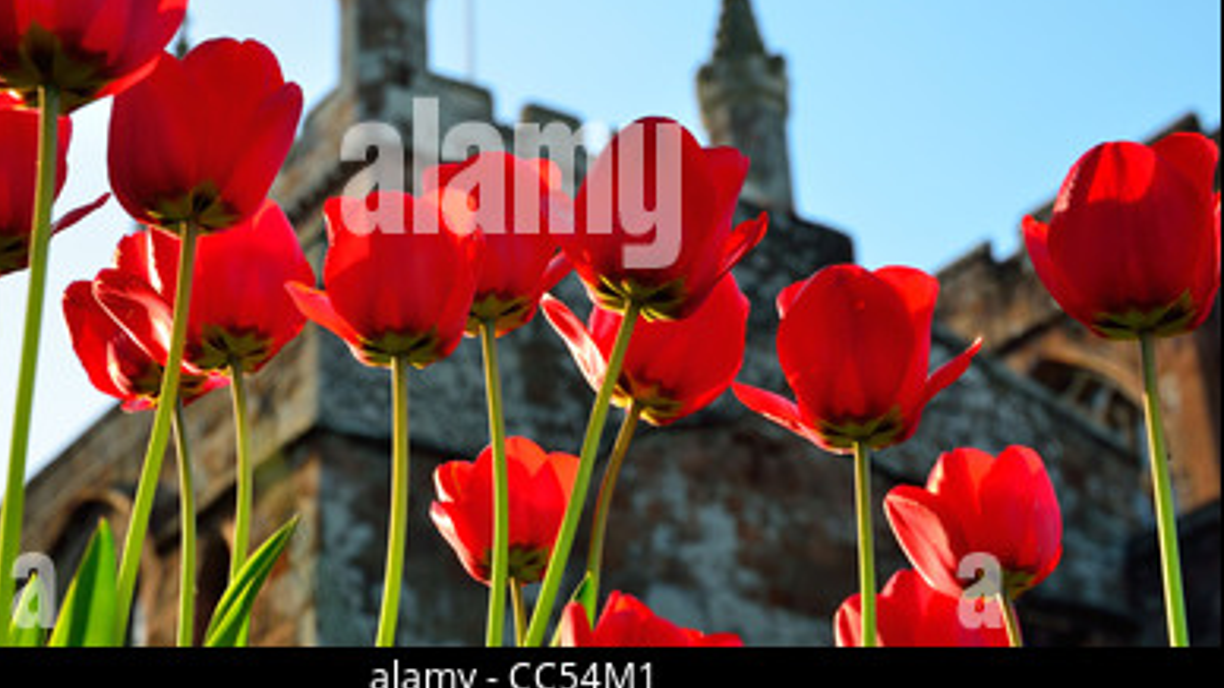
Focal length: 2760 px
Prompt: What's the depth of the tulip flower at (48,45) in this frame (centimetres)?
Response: 85.7

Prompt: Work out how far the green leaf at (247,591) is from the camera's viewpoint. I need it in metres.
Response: 0.865

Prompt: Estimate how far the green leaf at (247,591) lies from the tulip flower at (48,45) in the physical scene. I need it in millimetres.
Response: 181

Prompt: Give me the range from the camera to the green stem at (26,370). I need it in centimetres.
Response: 84.6

